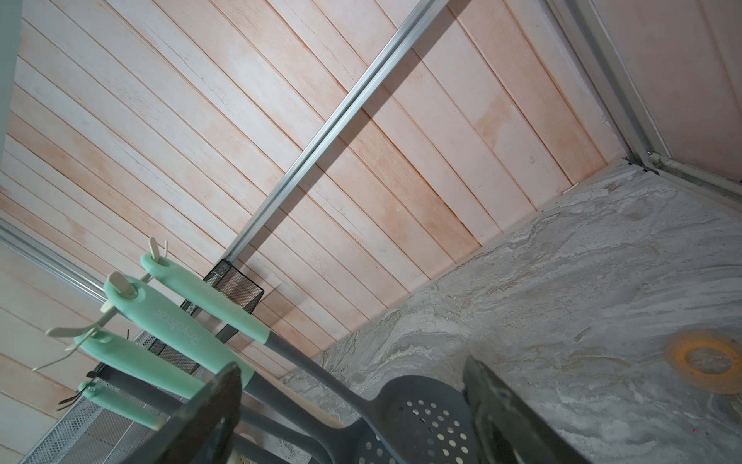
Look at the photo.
Input: What is the Euclidean distance from the gripper fingertips to the teal handle at [176, 277] (inches)? A rough figure will do. Digits only.
Output: 6
